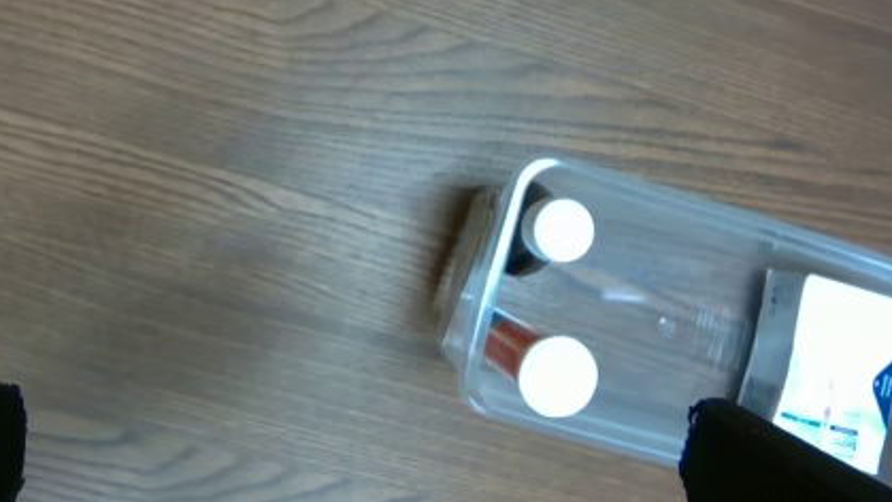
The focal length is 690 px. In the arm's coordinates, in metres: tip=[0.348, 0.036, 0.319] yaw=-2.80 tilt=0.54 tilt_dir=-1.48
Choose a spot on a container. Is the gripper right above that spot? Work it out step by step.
Container: pixel (639, 283)
Going straight down, the gripper lands at: (270, 269)
Gap right in the picture ≈ 0.237 m
Gap up in the picture ≈ -0.010 m
Picture right, in the arm's axes = (cos(yaw), sin(yaw)) = (cos(-2.80), sin(-2.80)) = (-0.942, -0.335)
Picture up, in the arm's axes = (-sin(yaw), cos(yaw)) = (0.335, -0.942)
Move = gap right * picture right + gap up * picture up = 0.237 * (-0.942, -0.335) + (-0.010) * (0.335, -0.942) = (-0.227, -0.070) m
New position = tip + move = (0.348, 0.036) + (-0.227, -0.070) = (0.121, -0.034) m
Distance to move = sqrt((-0.227)^2 + (-0.070)^2) = 0.238 m
Lined up (within 0.02 m)? 0.238 >= 0.02, so no
